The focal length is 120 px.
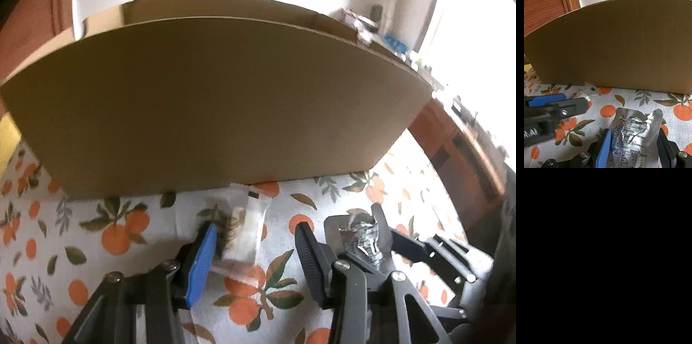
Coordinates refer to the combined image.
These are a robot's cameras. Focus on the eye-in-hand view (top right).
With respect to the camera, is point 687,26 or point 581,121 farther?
point 581,121

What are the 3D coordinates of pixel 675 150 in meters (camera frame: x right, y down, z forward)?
(0.047, 0.048, 0.066)

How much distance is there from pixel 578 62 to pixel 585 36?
0.046 metres

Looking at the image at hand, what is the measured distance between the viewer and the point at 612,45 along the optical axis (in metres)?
0.128

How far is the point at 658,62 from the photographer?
0.401 ft

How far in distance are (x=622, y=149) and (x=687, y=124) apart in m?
0.080

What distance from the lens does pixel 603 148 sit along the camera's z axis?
0.268 ft

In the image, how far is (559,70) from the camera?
0.197 meters

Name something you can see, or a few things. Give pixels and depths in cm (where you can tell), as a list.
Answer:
- silver foil pouch (633, 144): 9.4 cm
- wooden slatted door (529, 12)

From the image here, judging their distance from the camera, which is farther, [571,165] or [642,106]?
[642,106]

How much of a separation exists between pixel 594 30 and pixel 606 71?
6.1 centimetres

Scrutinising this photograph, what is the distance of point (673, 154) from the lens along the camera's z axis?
2.40 inches

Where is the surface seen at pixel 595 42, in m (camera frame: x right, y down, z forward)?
(-0.016, -0.048, 0.134)

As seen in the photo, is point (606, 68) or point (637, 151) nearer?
point (637, 151)

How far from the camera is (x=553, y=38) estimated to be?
0.483 ft

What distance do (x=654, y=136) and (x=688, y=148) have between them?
0.139ft

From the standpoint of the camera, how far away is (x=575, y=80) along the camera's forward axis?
20.2 centimetres

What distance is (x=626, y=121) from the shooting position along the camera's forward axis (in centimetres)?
11.1
